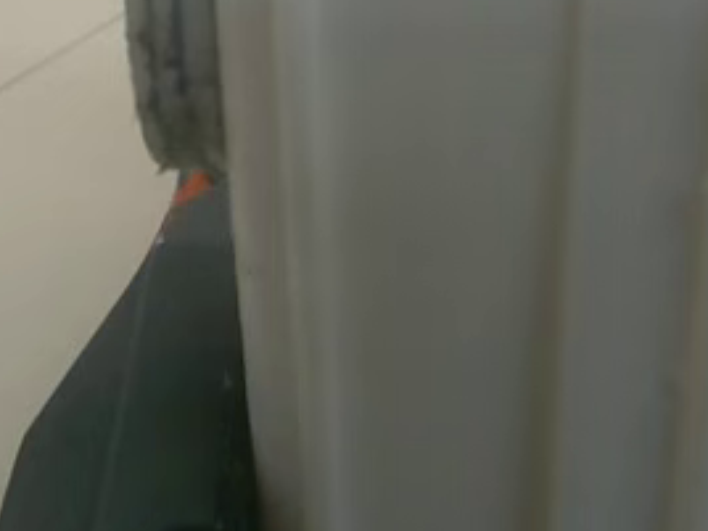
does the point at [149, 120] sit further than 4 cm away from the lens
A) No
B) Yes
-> B
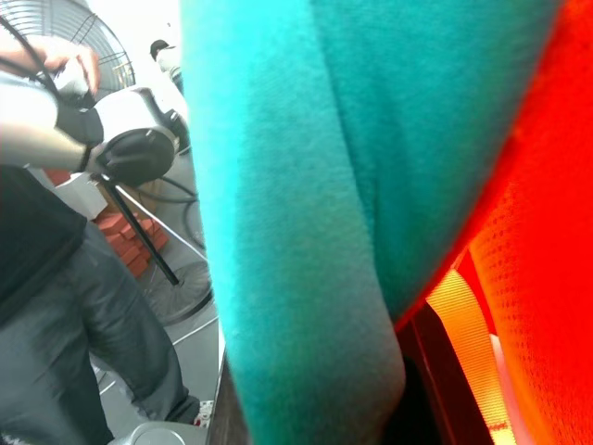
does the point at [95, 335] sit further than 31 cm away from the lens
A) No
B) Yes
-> B
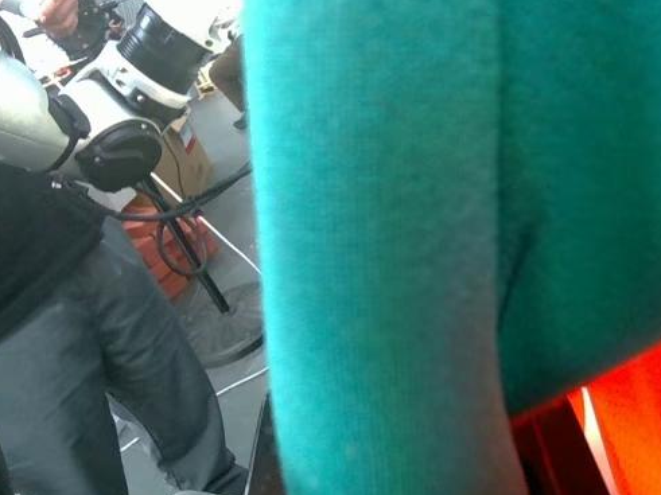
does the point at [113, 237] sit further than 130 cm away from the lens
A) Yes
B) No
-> B
